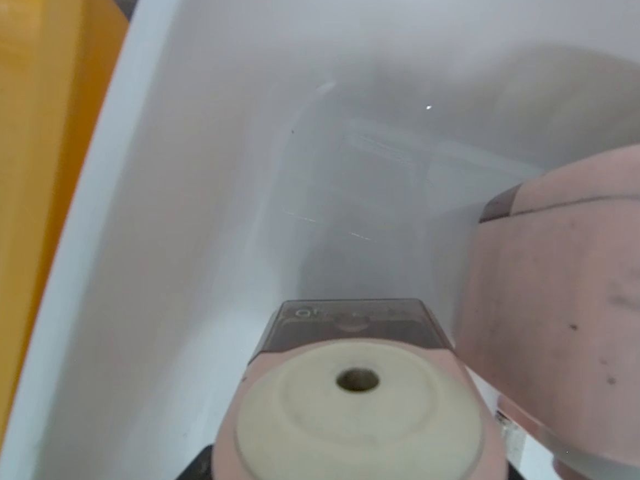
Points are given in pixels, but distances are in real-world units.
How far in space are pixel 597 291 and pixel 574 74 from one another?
2.82 inches

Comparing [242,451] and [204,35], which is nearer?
[242,451]

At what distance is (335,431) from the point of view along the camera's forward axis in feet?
0.213

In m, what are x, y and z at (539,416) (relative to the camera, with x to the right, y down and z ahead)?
(0.050, 0.037, 0.079)

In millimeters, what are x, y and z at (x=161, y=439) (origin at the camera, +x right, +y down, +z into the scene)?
(-50, 59, 119)

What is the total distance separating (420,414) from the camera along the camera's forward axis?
0.216 feet

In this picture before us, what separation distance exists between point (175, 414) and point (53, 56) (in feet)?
0.326

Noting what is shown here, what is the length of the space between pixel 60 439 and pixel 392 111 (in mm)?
134

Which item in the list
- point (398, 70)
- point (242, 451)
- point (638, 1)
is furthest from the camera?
point (398, 70)

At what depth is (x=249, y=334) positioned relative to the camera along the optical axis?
0.466 ft

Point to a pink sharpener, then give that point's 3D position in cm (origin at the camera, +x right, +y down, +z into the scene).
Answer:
(357, 438), at (0.7, 3.3, 6.3)

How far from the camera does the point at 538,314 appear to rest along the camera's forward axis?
0.279 feet

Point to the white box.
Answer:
(174, 152)

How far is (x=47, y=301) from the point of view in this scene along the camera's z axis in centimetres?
7.9

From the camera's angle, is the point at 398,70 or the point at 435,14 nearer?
the point at 435,14

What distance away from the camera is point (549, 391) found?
77 mm

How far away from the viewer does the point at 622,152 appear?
7.5 cm

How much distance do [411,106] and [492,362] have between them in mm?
90

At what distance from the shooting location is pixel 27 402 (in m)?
0.078
